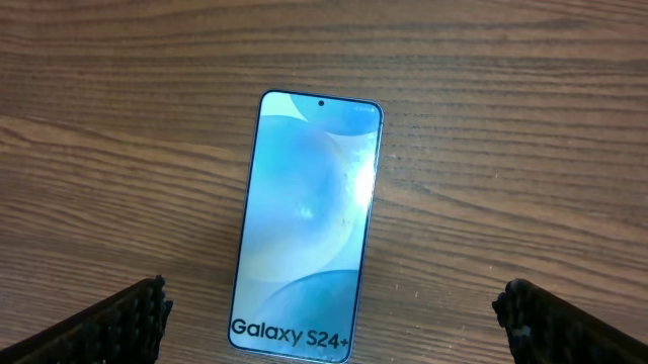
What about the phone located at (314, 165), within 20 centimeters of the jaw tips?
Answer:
yes
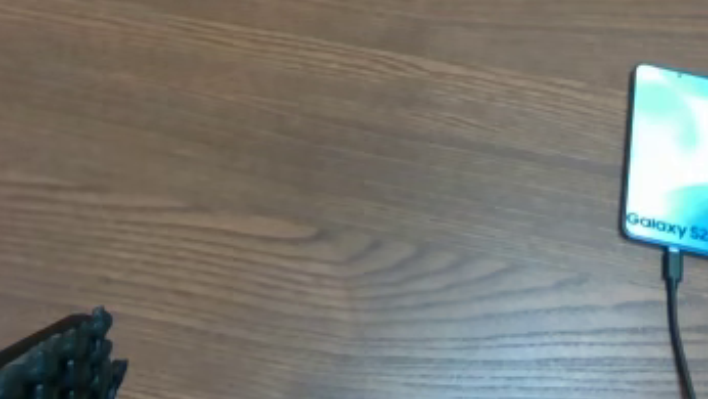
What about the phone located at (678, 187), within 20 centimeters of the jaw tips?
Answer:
no
